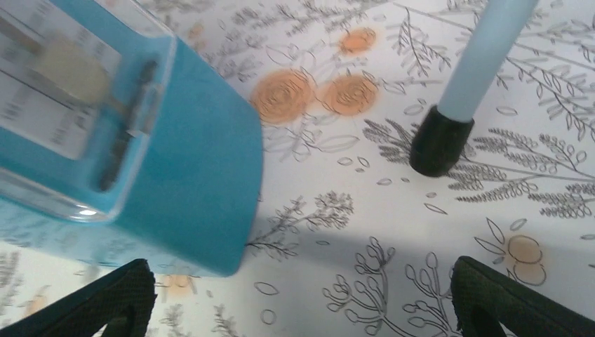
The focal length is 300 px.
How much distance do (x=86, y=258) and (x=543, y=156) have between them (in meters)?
0.213

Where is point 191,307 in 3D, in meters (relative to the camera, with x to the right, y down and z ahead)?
(-0.049, 0.062, 0.137)

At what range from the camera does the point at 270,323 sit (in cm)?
12.5

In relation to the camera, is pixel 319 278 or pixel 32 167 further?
pixel 319 278

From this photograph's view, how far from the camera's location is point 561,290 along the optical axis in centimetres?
10.2

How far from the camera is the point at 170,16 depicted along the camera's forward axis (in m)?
0.249

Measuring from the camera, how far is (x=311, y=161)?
0.497 ft

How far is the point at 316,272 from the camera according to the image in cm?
12.8

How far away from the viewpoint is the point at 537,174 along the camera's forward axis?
4.71 inches

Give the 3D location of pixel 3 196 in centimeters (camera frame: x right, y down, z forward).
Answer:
(-7.9, 0.7, 8.0)

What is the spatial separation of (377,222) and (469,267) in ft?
0.156

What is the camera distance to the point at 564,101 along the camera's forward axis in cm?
12.9

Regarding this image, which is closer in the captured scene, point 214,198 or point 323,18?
point 214,198

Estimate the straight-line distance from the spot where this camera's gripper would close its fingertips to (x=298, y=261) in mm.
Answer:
37

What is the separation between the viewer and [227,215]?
131 mm

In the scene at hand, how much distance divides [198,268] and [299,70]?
0.123 meters

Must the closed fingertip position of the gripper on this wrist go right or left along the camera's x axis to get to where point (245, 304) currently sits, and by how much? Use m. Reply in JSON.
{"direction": "left", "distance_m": 0.025}

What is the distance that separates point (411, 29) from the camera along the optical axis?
0.170 m

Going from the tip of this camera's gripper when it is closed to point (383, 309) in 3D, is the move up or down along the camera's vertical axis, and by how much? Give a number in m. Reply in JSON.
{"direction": "down", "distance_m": 0.019}

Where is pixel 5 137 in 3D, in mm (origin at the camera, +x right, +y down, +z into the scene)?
(-73, -8, 75)

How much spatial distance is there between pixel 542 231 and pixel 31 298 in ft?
0.820

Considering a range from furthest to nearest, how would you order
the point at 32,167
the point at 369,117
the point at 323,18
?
the point at 323,18 → the point at 369,117 → the point at 32,167

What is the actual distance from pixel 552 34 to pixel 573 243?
0.335 ft

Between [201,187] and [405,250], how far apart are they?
0.085 m

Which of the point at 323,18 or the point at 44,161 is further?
the point at 323,18

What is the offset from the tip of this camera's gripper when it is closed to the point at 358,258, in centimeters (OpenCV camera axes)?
(2.3, 0.2, 3.0)

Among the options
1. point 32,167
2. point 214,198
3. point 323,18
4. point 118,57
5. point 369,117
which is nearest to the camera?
point 32,167
